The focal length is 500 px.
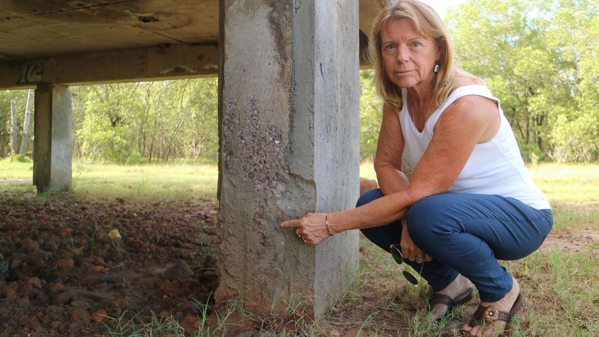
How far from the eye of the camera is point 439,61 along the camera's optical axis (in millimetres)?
2408

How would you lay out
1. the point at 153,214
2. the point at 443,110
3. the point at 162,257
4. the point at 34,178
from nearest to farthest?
the point at 443,110 < the point at 162,257 < the point at 153,214 < the point at 34,178

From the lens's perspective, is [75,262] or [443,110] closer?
[443,110]

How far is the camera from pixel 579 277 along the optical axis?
3.29 metres

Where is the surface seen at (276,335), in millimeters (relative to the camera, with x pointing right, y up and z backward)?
(-105, -775, -2324)

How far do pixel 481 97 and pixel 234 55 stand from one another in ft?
3.99

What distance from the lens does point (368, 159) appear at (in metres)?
19.2

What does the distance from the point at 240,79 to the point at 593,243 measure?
371 centimetres

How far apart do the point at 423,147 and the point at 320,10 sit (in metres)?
0.85

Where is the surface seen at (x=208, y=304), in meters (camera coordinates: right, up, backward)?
(-0.49, -0.74, -2.73)

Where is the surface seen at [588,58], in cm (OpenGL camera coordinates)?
(1017, 387, -1767)

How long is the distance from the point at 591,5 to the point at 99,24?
68.0 feet

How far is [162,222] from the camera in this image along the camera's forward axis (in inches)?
207

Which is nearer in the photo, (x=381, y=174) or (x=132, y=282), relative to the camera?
(x=381, y=174)

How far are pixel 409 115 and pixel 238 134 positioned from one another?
2.89ft

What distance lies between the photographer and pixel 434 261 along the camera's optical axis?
2643 millimetres

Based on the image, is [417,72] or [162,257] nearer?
[417,72]

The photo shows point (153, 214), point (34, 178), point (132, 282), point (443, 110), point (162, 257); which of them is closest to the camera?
point (443, 110)

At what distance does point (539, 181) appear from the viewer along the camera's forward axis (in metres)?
11.7

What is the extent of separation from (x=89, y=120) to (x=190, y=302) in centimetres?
1760

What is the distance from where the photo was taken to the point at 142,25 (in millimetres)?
6078

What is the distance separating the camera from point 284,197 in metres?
2.49

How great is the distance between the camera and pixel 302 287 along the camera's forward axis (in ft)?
8.17
